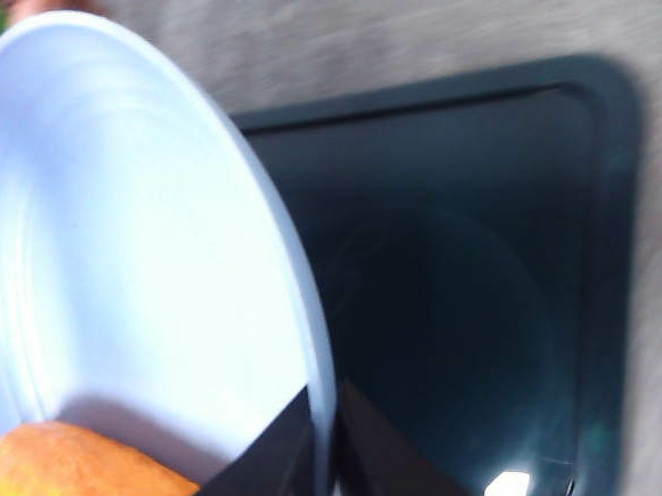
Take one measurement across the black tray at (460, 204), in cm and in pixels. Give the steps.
True size ≈ 15.2 cm
Opposite edges: (431, 81), (501, 471)
Size in pixels = √((501 − 431)² + (471 − 81)²) = 396 px
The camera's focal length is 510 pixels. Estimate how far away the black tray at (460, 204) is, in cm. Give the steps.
Depth = focal length × true size ÷ size in pixels = 510 × 15.2 ÷ 396 = 19.6 cm
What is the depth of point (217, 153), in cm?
14.3
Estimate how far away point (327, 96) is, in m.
0.245
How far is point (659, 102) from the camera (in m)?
0.170
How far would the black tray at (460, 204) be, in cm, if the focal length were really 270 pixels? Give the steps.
Depth = focal length × true size ÷ size in pixels = 270 × 15.2 ÷ 396 = 10.4 cm
